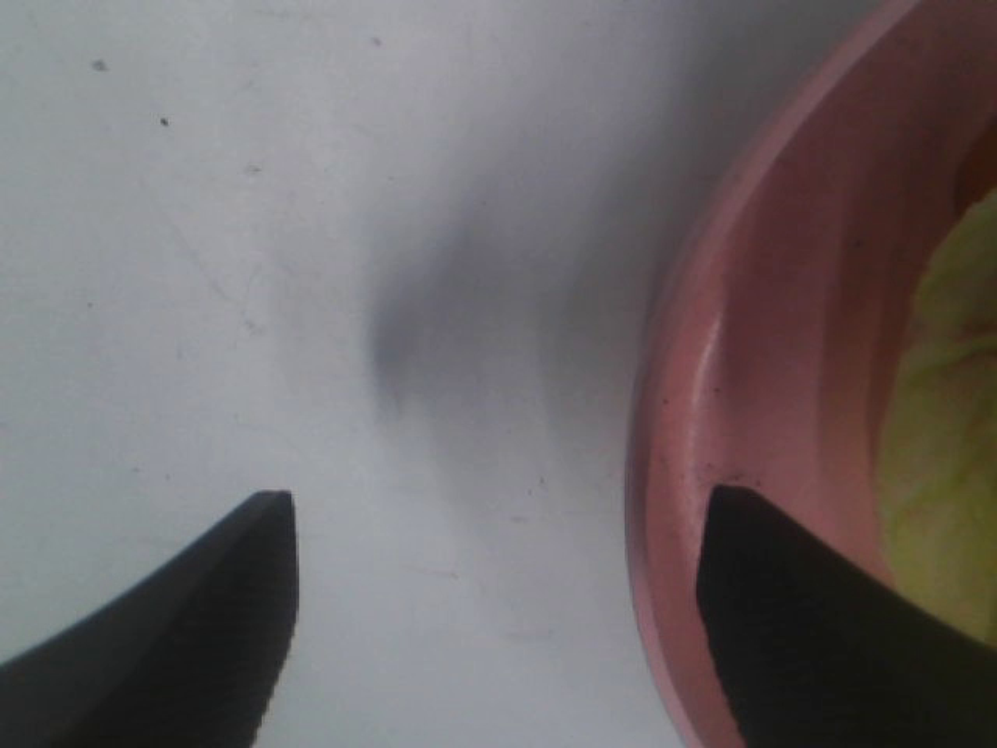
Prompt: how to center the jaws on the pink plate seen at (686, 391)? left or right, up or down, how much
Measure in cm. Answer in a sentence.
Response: Move 3.9 cm right and 0.7 cm up to align with the pink plate seen at (686, 391).

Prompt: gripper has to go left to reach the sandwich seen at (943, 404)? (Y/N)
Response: N.

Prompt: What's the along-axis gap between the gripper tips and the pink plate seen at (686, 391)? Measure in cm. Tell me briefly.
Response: The pink plate seen at (686, 391): 4.3 cm.

